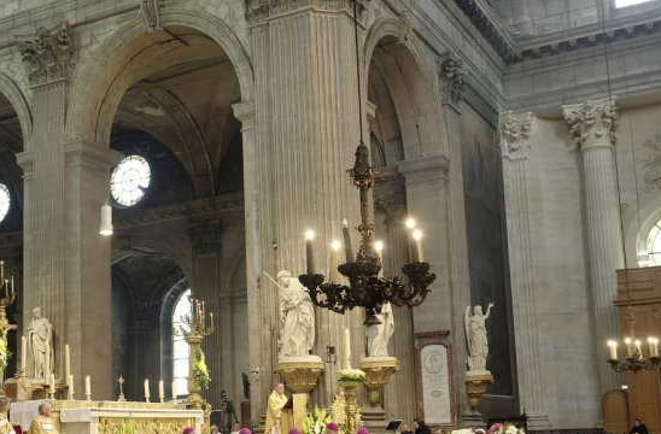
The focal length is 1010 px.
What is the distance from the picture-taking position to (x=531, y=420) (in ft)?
85.8

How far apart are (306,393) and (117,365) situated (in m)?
18.9

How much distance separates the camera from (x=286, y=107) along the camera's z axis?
1937cm

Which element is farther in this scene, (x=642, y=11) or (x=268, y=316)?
(x=642, y=11)

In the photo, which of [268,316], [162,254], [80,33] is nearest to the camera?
[268,316]

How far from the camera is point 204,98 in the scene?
2948 cm

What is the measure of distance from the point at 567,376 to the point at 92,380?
1278cm

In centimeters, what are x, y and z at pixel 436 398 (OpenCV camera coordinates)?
(224, 388, 2155)

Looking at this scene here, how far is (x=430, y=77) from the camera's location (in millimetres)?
24327

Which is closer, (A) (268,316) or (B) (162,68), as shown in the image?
(A) (268,316)

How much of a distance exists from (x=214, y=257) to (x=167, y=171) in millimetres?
3488

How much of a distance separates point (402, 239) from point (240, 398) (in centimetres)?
773

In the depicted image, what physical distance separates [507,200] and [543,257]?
185cm

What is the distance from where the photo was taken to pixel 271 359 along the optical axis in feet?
60.7

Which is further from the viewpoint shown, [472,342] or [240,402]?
[240,402]

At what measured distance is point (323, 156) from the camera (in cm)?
1895

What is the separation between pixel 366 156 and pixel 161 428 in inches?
318

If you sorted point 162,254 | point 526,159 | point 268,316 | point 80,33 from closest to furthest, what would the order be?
point 268,316
point 80,33
point 526,159
point 162,254

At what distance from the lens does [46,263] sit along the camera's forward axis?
21.6m

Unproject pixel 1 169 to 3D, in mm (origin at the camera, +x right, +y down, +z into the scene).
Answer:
(-11019, -1598, 33528)

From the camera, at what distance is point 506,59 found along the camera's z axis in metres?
29.5

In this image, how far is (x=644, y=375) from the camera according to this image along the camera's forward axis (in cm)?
2601

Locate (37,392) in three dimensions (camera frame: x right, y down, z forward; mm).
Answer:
(-5626, 3369, 18999)
